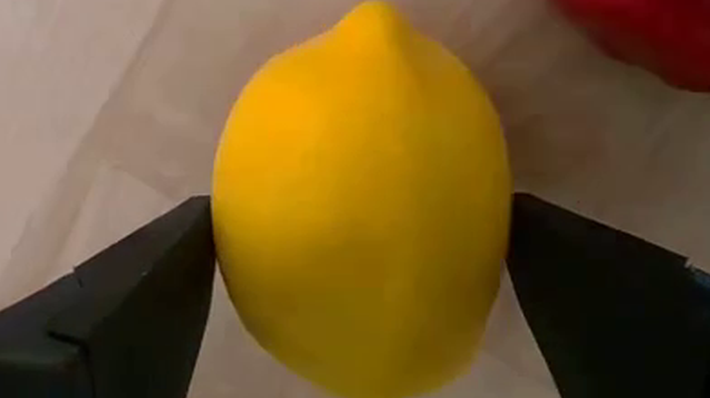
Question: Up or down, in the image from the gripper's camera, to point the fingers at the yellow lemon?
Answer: up

